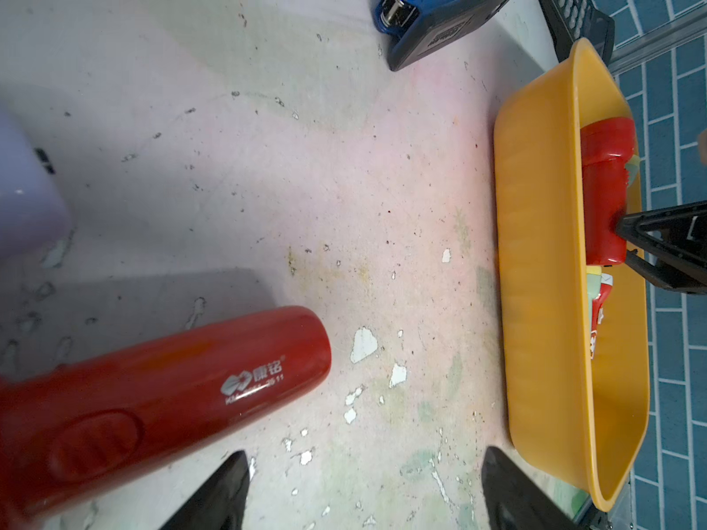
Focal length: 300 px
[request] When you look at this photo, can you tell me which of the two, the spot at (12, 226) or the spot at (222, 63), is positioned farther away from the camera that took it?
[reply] the spot at (222, 63)
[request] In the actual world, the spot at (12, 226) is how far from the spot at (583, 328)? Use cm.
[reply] about 27.9cm
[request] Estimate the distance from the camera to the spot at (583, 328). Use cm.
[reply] about 20.1cm
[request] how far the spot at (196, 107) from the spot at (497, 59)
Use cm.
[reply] about 29.5cm
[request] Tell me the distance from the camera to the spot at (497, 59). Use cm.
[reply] about 29.7cm
